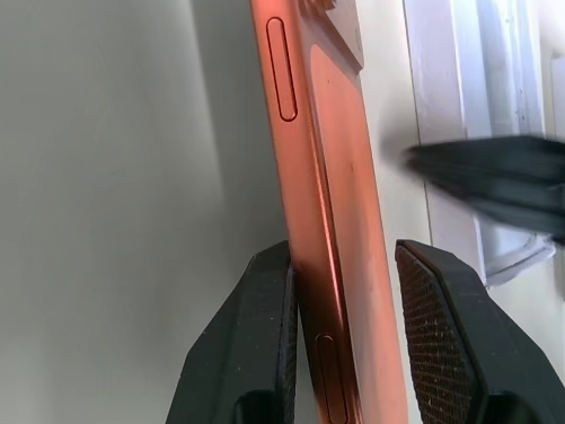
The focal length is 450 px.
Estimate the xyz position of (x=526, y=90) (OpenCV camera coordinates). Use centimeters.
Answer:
(14.3, -7.1, 25.2)

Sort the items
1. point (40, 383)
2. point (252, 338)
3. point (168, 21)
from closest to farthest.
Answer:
point (252, 338) < point (40, 383) < point (168, 21)

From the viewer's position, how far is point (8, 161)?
3.33 inches

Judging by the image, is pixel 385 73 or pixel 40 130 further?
pixel 385 73

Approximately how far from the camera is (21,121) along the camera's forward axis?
0.086 metres

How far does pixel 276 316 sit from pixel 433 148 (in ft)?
0.322

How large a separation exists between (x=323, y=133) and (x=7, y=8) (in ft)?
0.210

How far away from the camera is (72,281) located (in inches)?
3.57

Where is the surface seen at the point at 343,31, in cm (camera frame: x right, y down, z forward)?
(1.4, -4.2, 10.3)

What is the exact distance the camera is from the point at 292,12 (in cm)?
7.5

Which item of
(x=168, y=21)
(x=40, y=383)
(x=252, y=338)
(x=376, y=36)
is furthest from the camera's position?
(x=376, y=36)

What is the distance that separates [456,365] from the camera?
0.062 metres

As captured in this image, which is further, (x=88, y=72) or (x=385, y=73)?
(x=385, y=73)

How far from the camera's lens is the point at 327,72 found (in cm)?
9.0

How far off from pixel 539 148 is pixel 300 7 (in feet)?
0.348

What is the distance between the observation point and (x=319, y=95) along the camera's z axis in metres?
0.080

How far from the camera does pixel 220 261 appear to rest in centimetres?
11.2

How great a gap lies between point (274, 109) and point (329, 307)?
0.035m

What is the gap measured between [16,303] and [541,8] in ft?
1.171

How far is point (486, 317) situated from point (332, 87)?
5.5cm

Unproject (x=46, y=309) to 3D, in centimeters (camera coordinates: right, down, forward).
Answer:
(-4.5, 1.9, 8.8)

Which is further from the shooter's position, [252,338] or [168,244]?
[168,244]

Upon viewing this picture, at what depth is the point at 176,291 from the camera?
0.104 meters
